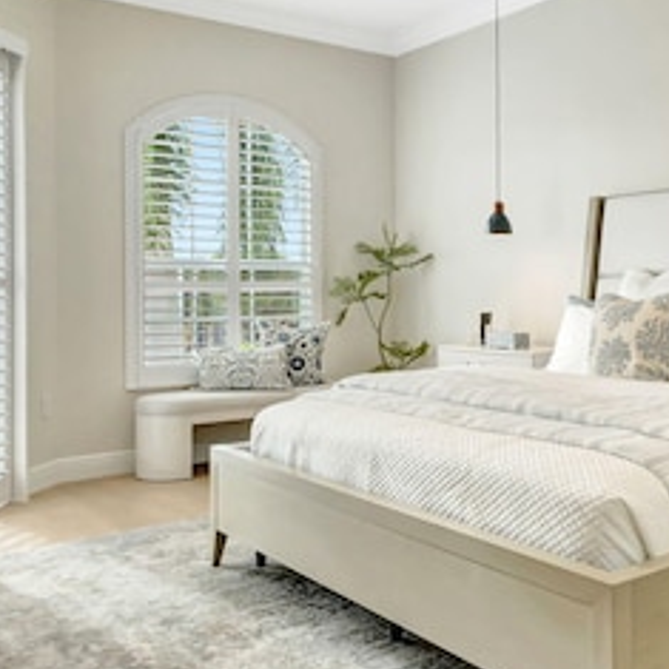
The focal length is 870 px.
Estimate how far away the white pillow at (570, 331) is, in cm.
388.5
